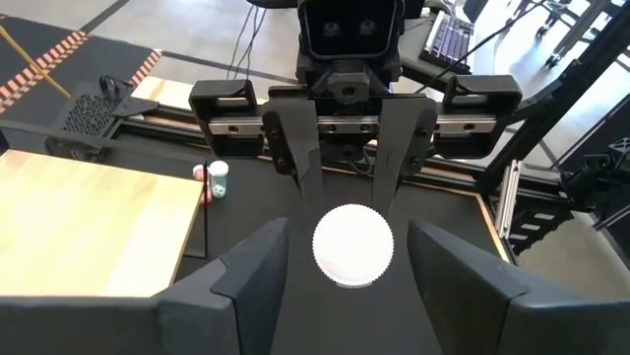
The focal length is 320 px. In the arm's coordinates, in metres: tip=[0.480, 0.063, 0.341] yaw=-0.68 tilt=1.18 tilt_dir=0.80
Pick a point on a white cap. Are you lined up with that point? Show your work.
White cap: pixel (352, 238)
Going straight down, the gripper lands at: (346, 236)
Error right in the image: about -0.001 m
Error up in the image: about -0.006 m
Image right, in the arm's axes = (cos(yaw), sin(yaw)) = (cos(-0.68), sin(-0.68)) = (0.778, -0.629)
Image up, in the arm's axes = (-sin(yaw), cos(yaw)) = (0.629, 0.778)
Move = error right * image right + error up * image up = -0.001 * (0.778, -0.629) + (-0.006) * (0.629, 0.778) = (-0.005, -0.004) m
Target = tip + move = (0.480, 0.063) + (-0.005, -0.004) = (0.475, 0.059) m
Distance to move = sqrt((-0.005)^2 + (-0.004)^2) = 0.006 m
Lined up (within 0.02 m)? 0.006 < 0.02, so yes
